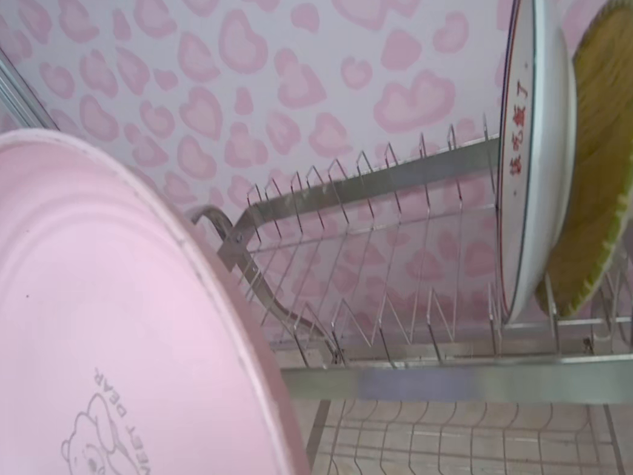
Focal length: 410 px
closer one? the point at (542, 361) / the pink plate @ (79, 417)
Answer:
Going with the pink plate @ (79, 417).
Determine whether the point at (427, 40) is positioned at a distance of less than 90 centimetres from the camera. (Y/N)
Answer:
Y.
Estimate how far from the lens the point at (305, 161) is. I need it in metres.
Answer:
Somewhere near 0.63 metres.
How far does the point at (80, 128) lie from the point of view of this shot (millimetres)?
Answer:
It's 715 millimetres away.
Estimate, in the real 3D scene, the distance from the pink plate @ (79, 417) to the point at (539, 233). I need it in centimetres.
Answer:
Close to 21 centimetres.
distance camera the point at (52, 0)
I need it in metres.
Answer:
0.60 metres, roughly.
